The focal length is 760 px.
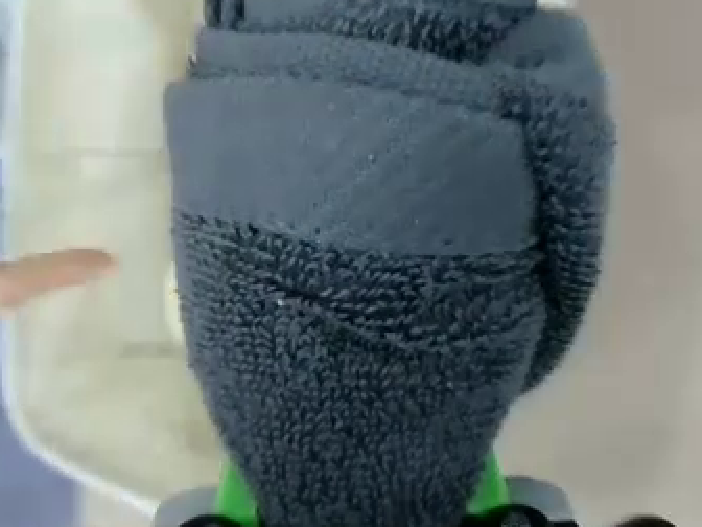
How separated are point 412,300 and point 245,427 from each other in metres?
0.036

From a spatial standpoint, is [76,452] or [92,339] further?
[92,339]

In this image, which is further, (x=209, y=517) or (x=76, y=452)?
(x=76, y=452)

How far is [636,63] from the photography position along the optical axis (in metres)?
0.347

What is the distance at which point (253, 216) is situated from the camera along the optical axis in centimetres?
10.7

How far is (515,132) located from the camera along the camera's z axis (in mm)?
102

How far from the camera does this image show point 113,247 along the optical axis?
1.337 feet

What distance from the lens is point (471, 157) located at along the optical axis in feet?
0.327

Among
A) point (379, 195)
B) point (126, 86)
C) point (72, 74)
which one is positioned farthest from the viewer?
point (126, 86)

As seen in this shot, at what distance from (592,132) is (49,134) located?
0.980 feet

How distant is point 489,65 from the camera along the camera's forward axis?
0.106 m

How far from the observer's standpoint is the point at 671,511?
38.7 centimetres

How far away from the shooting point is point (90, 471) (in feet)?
1.155

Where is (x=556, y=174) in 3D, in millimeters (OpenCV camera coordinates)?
(30, -13, 106)

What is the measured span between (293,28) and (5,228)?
0.882ft

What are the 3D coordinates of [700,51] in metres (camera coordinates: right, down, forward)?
(0.172, -0.103, 0.334)

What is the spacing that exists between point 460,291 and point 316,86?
0.115ft

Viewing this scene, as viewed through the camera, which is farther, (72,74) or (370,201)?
(72,74)

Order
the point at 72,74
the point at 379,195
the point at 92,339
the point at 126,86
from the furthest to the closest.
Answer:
1. the point at 92,339
2. the point at 126,86
3. the point at 72,74
4. the point at 379,195

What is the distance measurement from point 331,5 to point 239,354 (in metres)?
0.055

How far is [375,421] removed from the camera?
11.4 cm

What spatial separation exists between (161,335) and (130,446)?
106 mm

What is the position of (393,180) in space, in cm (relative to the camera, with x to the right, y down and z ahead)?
(0.6, -1.1, 10.0)
